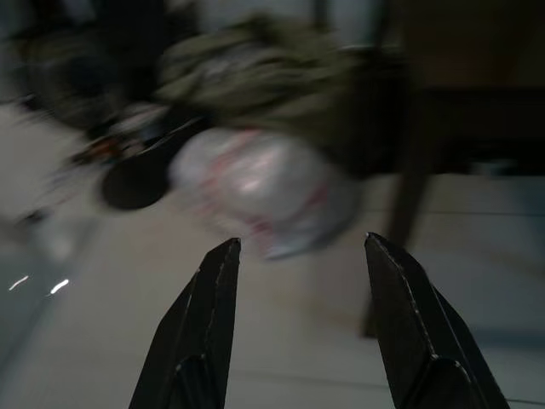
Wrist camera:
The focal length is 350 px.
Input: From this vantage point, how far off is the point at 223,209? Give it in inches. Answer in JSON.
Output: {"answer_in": 42.3}
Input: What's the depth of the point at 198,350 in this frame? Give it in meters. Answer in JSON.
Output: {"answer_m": 0.068}
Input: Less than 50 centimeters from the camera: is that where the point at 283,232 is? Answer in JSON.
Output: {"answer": false}
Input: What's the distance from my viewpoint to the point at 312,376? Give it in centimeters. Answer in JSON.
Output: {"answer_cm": 83.4}
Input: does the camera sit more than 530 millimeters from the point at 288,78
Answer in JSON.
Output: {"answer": true}
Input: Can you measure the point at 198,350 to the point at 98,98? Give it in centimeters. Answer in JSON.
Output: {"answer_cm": 119.3}
